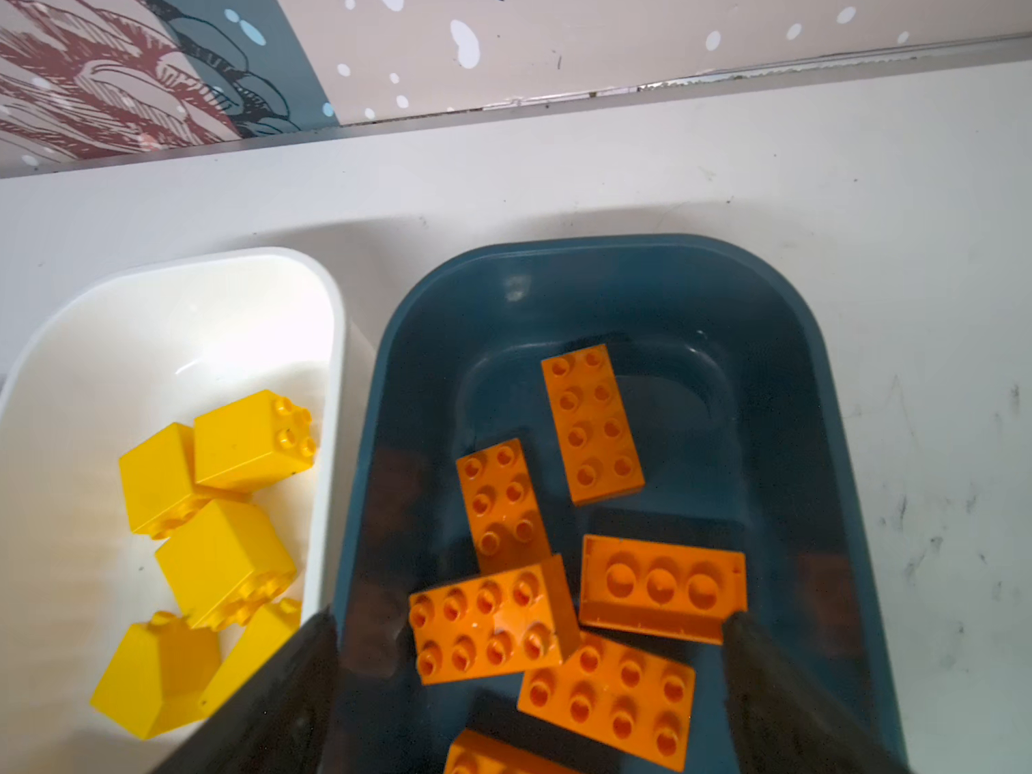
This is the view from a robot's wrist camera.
Where is the orange brick at pixel (602, 462) vertically in the frame compared to the orange lego at pixel (665, 590), up or down?
=> up
So in this shot, is the yellow brick at pixel (224, 559) right or left of the orange lego at pixel (665, 590)?
=> left
Left or right: which way does the orange brick at pixel (602, 462) travel to reach the yellow brick at pixel (224, 559) in this shot?
=> left
Is the orange brick at pixel (602, 462) narrower than a width of 2 cm? Answer yes or no.
=> no
